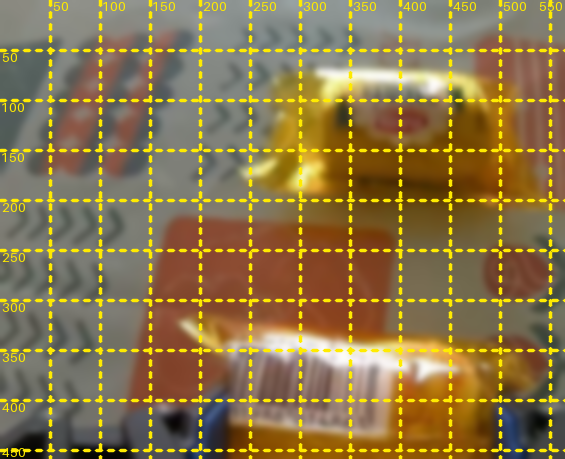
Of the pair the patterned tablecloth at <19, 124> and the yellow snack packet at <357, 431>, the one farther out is the patterned tablecloth.
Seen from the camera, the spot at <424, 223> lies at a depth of 21 cm.
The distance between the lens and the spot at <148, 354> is 21 cm.
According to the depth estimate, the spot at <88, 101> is 27 cm from the camera.
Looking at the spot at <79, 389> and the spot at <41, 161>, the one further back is the spot at <41, 161>.
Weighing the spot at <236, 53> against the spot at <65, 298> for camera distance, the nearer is the spot at <65, 298>.
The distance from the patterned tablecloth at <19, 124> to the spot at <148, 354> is 17 cm.
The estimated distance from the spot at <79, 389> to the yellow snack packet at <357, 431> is 15 cm.
